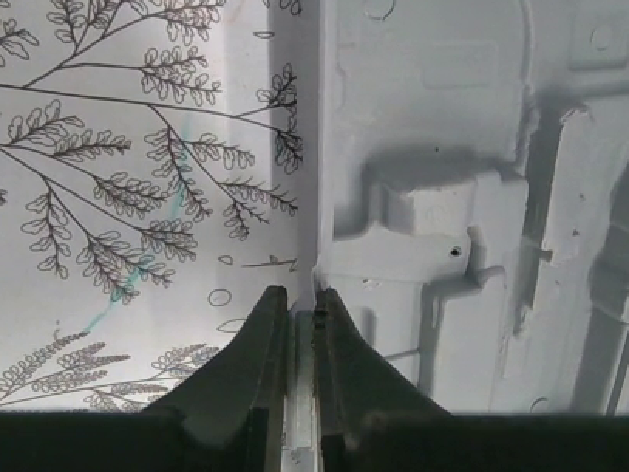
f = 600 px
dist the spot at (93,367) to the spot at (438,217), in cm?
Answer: 10.1 cm
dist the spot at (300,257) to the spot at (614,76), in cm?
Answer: 10.6 cm
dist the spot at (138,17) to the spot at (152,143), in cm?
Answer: 2.9 cm
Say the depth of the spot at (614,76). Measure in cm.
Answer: 17.4 cm
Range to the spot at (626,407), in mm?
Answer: 224 mm
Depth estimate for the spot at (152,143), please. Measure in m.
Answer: 0.144 m
